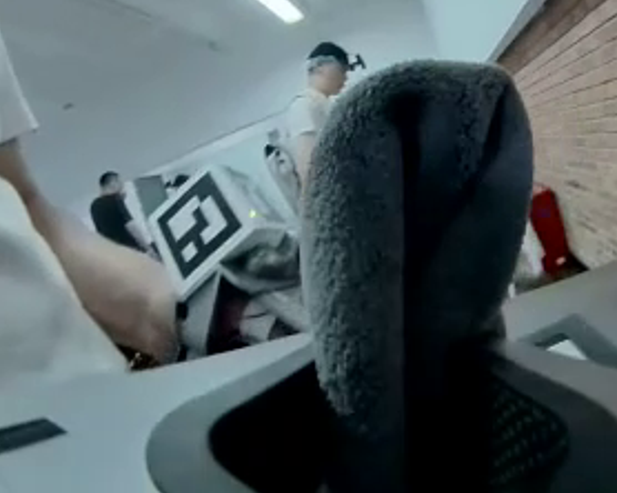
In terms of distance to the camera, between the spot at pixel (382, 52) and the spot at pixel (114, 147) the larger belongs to the spot at pixel (114, 147).
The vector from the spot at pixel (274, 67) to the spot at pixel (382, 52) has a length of 1.48 m.
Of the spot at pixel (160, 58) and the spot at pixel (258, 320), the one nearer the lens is the spot at pixel (258, 320).
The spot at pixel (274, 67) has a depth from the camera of 4.17 m.
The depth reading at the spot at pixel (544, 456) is 0.06 m.
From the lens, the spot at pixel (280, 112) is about 4.30 m away.
